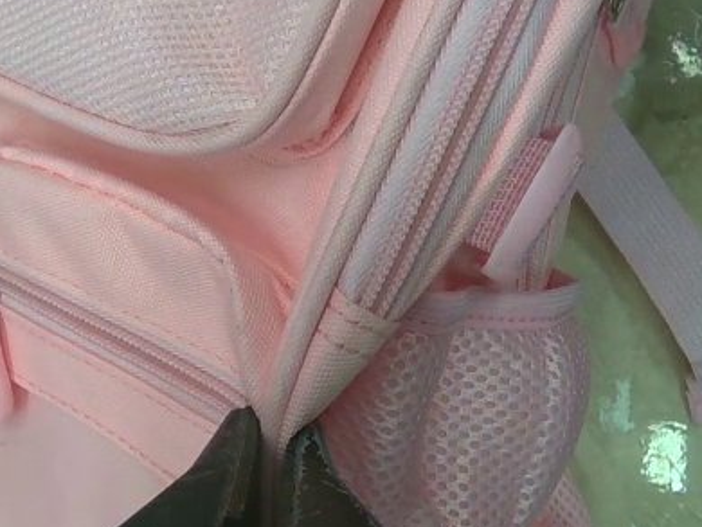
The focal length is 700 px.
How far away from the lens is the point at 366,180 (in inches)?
4.78

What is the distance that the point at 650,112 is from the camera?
285 mm

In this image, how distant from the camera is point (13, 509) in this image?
0.565 ft

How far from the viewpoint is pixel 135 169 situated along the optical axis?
0.154m

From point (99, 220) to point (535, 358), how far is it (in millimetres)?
106

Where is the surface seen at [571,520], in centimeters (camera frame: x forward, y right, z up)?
(26.6, 8.4, -9.9)

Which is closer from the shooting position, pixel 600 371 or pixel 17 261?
pixel 17 261

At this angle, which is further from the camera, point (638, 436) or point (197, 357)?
point (638, 436)

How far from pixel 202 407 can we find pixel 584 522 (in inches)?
7.36

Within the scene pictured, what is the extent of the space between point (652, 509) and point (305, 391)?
20.9 cm

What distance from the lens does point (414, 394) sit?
152 mm

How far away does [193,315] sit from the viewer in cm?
14.3

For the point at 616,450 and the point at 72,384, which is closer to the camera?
the point at 72,384

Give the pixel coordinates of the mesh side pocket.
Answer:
(483, 398)

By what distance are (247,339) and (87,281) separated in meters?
0.045

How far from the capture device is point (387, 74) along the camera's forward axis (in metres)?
0.122

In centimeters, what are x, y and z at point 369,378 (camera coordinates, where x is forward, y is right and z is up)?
(14.5, 0.4, -2.4)

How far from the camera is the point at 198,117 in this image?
5.27 inches
